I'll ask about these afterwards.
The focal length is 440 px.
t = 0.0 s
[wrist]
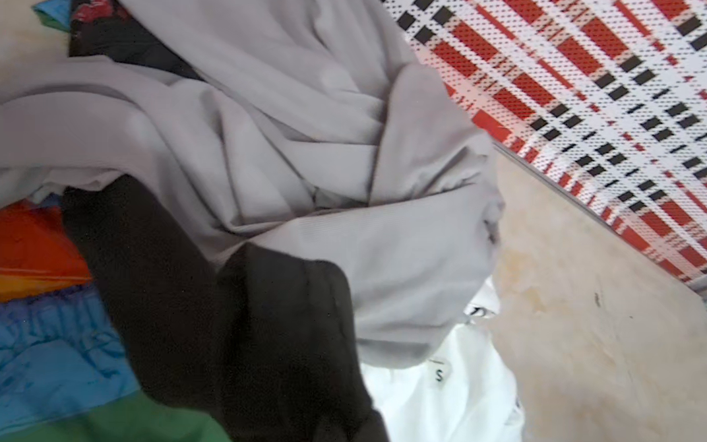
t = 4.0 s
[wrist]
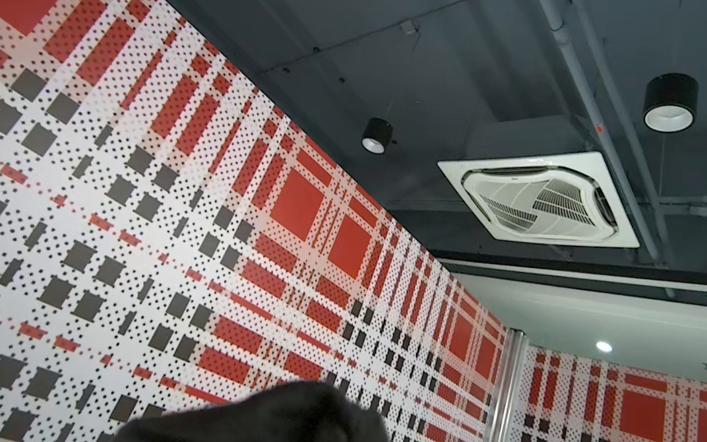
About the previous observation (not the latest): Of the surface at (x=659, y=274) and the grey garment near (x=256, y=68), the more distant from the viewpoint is the surface at (x=659, y=274).
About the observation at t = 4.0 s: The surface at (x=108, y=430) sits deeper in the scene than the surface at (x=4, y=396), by 6.1 cm.
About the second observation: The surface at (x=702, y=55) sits 238.1 cm from the camera.
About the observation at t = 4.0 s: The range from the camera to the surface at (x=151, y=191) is 46.0 cm.
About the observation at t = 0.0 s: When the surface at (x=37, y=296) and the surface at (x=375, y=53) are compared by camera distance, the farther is the surface at (x=375, y=53).
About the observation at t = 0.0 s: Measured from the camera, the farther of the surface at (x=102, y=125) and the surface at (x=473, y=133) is the surface at (x=473, y=133).
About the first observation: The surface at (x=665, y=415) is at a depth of 56.4 cm.
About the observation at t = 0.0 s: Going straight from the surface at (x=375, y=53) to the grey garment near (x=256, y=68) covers 8.8 cm.
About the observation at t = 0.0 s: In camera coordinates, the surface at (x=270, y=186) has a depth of 25.0 cm.
